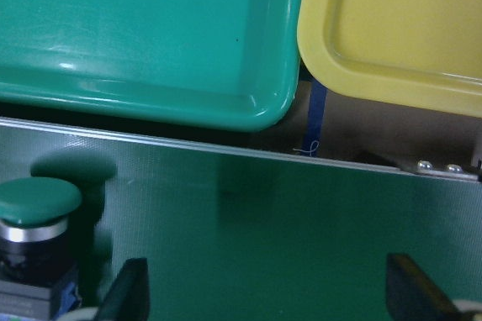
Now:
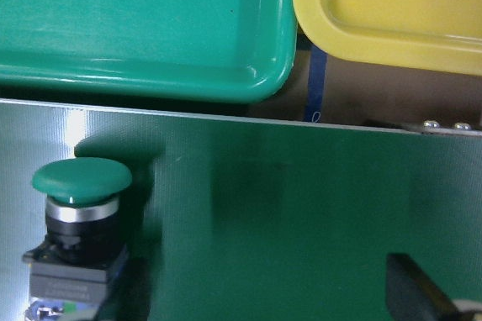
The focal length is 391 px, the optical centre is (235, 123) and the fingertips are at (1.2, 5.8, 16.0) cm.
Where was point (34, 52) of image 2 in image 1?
[42, 71]
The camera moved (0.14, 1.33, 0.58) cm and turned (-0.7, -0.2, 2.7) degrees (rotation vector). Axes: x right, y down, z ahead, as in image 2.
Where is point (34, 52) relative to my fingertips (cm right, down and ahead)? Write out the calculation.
In image 1: (42, 71)
Lens distortion: small
With the camera's turn undone = (42, 71) rotated by (0.7, 0.2, -2.7) degrees = (41, 75)
Parallax in y = 75 - 52 = 23 px
Pixels from centre = 75 - 123 = -48 px
Depth = (focal length * move down - pixels from centre * move ahead) / parallax = (391 * 1.33 - (-48) * 0.58) / 23 = (520.03 - (-27.84)) / 23 = 547.87 / 23 = 23.8 cm
Right of the camera = (x - centre x) * depth / focal length = (34 - 235) * 23.8 / 391 = -12.2 cm
Down from the camera = (y - centre y) * depth / focal length = (52 - 123) * 23.8 / 391 = -4.3 cm
From the fingertips = (right, down, depth) - fingertips = (-12.2, -4.3, 23.8) - (1.2, 5.8, 16.0) = (-13.4, -10.1, 7.8) cm
Between the fingers? no
